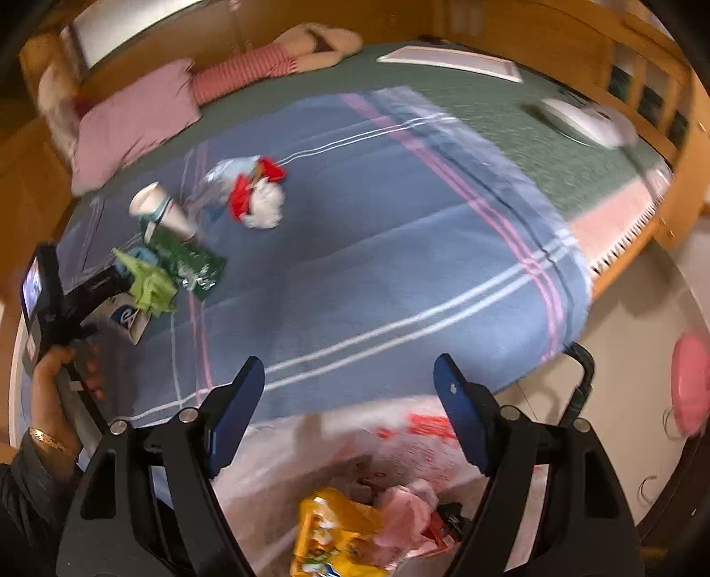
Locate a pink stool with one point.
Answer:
(692,381)

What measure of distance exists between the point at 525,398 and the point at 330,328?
514mm

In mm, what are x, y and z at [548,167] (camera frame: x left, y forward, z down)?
(-309, 315, -190)

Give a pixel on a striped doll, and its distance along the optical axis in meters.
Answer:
(266,66), 0.728 meters

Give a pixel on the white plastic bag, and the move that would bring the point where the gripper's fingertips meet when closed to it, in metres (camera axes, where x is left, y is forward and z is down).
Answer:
(400,444), offset (-0.030, 0.023, 0.064)

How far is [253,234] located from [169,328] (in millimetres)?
145

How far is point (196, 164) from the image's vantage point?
44.8 centimetres

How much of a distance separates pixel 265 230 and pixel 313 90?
54.6 centimetres

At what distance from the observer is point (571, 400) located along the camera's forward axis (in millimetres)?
286

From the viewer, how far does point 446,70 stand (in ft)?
2.047

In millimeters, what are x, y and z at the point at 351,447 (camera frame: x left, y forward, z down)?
(0, 150, 99)

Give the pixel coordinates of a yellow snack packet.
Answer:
[333, 533]

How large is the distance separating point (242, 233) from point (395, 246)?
181mm

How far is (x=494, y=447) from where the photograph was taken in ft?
0.197

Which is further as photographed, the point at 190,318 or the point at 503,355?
the point at 190,318

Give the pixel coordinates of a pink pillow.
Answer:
(133, 119)

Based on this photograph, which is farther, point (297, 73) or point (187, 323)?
point (297, 73)

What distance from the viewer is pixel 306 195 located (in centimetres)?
32.4

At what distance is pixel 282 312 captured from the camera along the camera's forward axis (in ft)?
0.789

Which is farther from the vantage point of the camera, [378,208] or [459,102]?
[459,102]

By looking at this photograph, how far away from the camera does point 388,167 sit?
1.100 feet

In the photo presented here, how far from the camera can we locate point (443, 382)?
0.331 ft
